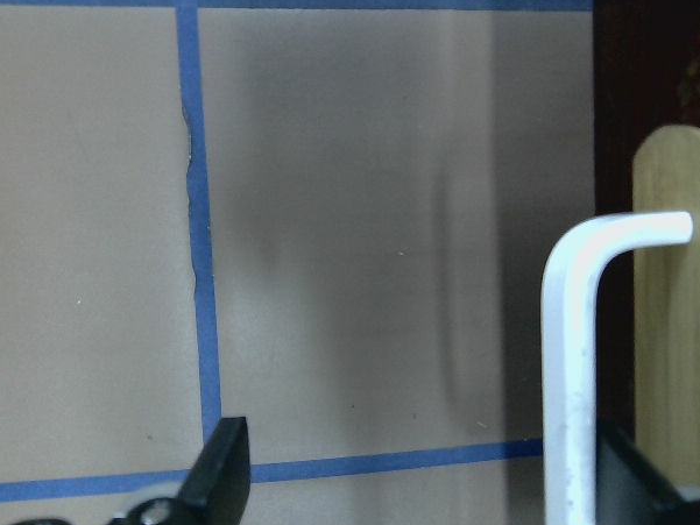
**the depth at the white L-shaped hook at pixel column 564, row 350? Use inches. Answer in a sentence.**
Seen from the camera, the white L-shaped hook at pixel column 564, row 350 lies at a depth of 5.3 in.

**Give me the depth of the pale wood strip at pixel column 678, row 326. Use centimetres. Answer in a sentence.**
The range from the camera to the pale wood strip at pixel column 678, row 326 is 15.2 cm.

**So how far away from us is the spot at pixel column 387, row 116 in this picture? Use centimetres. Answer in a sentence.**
Measured from the camera, the spot at pixel column 387, row 116 is 27.7 cm away.

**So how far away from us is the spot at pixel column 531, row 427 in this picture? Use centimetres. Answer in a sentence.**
Relative to the camera, the spot at pixel column 531, row 427 sits at a depth of 30.8 cm.

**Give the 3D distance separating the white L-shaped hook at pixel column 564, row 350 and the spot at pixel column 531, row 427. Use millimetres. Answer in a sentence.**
The distance from the white L-shaped hook at pixel column 564, row 350 to the spot at pixel column 531, row 427 is 195 mm.

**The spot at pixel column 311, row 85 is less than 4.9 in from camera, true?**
no

